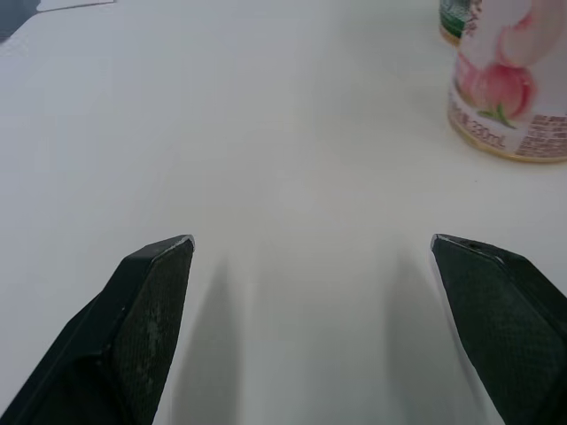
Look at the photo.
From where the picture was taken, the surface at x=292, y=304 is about 11.6 cm away.
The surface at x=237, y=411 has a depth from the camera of 9.9 cm.
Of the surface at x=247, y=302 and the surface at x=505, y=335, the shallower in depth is the surface at x=505, y=335.
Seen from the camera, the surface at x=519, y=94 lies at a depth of 12.3 cm.
